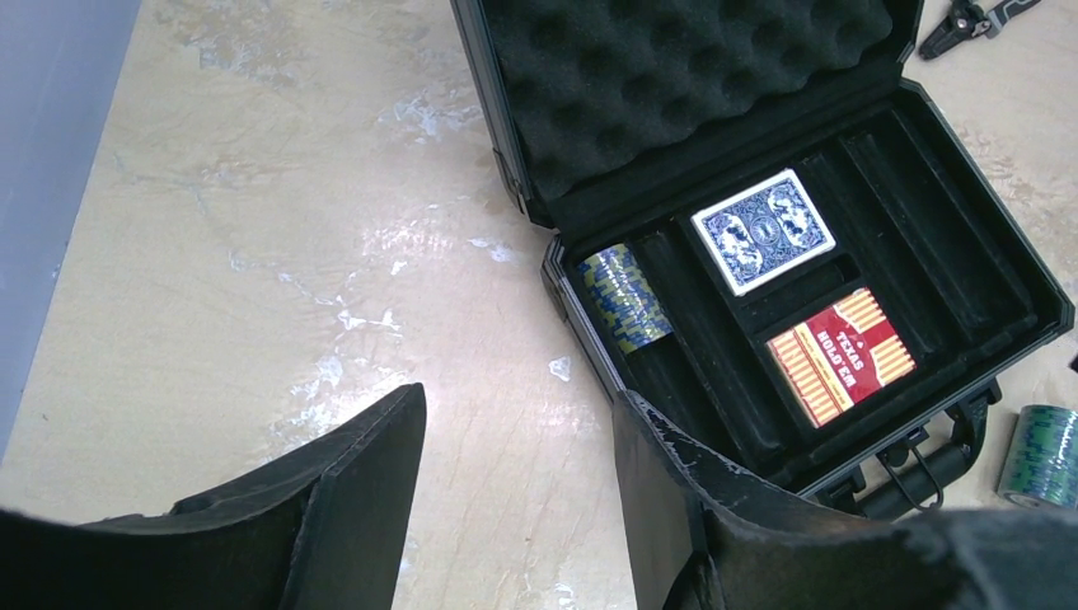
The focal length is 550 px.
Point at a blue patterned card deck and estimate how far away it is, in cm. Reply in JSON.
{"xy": [762, 229], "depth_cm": 39.1}
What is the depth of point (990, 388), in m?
0.36
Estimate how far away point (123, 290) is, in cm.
36.1
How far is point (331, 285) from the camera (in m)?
0.38
